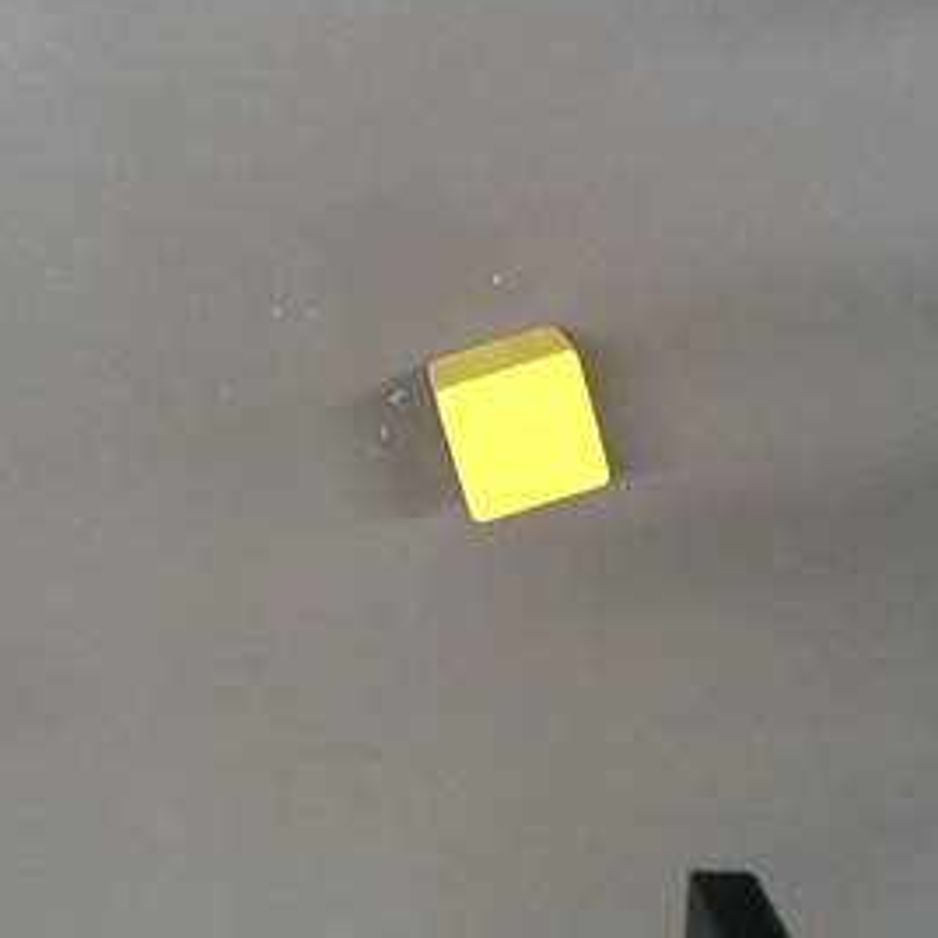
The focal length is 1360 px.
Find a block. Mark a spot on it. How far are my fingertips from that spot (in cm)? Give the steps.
Where the fingertips would meet: pixel (301, 904), depth: about 16.4 cm
Block: pixel (519, 428), depth: about 45.2 cm
Forward = object depth - fingertip depth = 45.2 - 16.4 = 28.8 cm
Right of the fingertips: about 5.4 cm
Down from the fingertips: about -5.4 cm
Straight-line distance = sqrt(forward^2 + right^2 + down^2) = sqrt(28.8^2 + 5.4^2 + (-5.4)^2) = 29.8 cm
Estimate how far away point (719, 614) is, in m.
0.524
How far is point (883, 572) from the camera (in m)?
0.522
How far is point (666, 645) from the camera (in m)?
0.527
